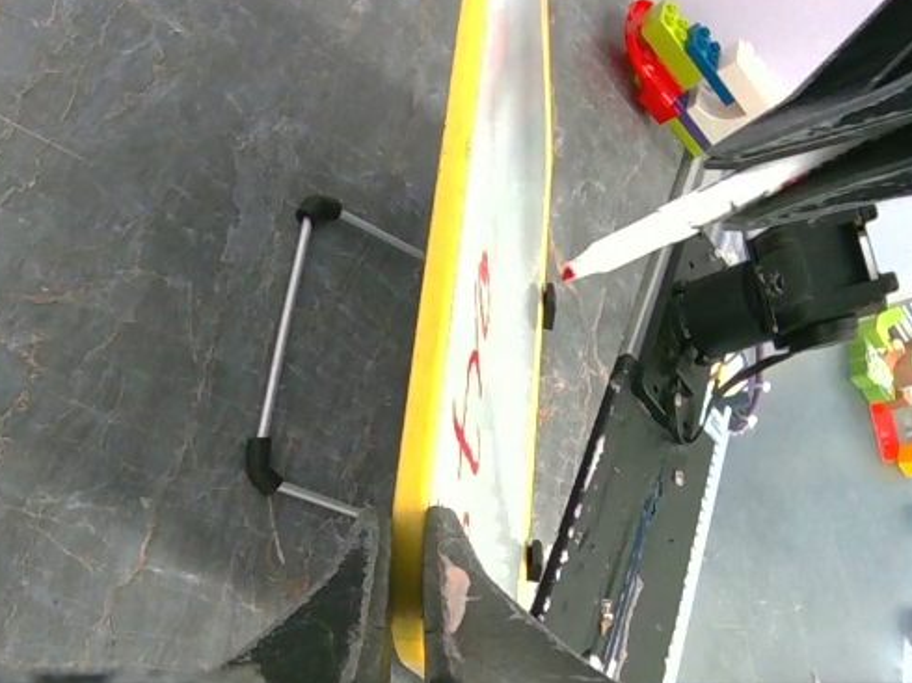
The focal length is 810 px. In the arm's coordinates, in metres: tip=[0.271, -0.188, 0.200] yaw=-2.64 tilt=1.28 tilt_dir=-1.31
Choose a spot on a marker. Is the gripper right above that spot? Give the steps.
Marker: pixel (676, 222)
Where the gripper would land: (86, 608)
Gap right in the picture ≈ 0.070 m
Gap up in the picture ≈ 0.081 m
Picture right, in the arm's axes = (cos(yaw), sin(yaw)) = (cos(-2.64), sin(-2.64)) = (-0.877, -0.481)
Picture up, in the arm's axes = (-sin(yaw), cos(yaw)) = (0.481, -0.877)
Move = gap right × picture right + gap up × picture up = 0.070 × (-0.877, -0.481) + 0.081 × (0.481, -0.877) = (-0.022, -0.105) m
Goal = tip + move = (0.271, -0.188) + (-0.022, -0.105) = (0.249, -0.293) m
Length of the move = √((-0.022)² + (-0.105)²) = 0.107 m
Lined up (within 0.02 m)? 0.107 ≥ 0.02, so no
